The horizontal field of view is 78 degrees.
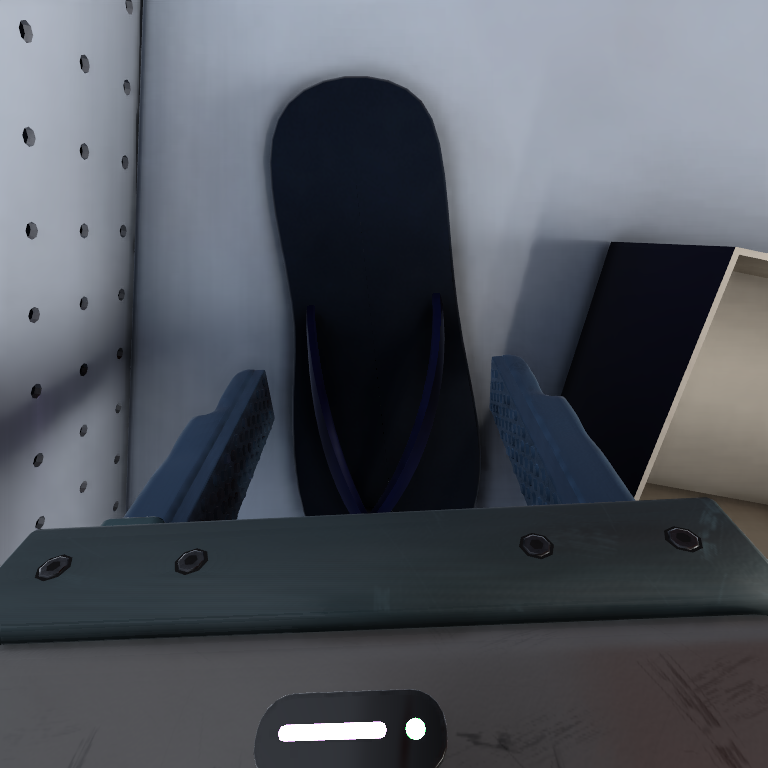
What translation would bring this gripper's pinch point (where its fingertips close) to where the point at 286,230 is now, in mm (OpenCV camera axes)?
(-35, -58, 13)

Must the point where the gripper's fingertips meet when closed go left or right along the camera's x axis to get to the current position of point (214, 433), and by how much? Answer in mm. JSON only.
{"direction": "left", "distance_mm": 43}

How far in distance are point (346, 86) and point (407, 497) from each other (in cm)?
16.1

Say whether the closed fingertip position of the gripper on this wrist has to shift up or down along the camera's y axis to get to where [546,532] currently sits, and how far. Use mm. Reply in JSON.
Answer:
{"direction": "down", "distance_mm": 21}

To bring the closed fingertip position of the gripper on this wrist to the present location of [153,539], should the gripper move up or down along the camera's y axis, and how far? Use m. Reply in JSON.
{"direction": "down", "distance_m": 0.023}

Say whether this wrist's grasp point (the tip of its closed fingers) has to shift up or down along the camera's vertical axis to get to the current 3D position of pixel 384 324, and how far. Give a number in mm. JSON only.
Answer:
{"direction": "up", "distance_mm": 25}

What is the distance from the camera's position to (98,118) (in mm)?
158

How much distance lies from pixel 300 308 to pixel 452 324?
6.0 cm

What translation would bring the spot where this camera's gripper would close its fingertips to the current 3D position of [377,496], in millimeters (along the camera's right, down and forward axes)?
(-1, 48, 47)

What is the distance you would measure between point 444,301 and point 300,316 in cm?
5.6

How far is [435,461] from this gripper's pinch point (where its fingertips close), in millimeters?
58

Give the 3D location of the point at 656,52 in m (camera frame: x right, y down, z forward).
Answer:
(0.098, -0.119, 0.171)

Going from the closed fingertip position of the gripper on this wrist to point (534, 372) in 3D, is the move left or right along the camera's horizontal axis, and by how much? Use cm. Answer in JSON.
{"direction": "right", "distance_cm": 6.7}

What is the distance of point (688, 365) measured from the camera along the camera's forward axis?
132 millimetres

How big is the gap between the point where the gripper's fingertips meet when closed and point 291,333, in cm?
6.0

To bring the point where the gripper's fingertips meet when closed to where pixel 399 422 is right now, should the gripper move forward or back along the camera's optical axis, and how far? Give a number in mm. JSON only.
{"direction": "forward", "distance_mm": 36}

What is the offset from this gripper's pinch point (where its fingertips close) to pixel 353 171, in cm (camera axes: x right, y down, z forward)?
(-0.9, -7.8, 0.7)

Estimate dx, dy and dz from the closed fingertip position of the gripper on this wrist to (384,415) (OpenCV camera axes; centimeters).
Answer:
(0.2, 1.2, 3.5)

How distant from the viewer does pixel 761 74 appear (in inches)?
6.82

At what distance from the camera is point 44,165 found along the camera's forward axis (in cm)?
13.8
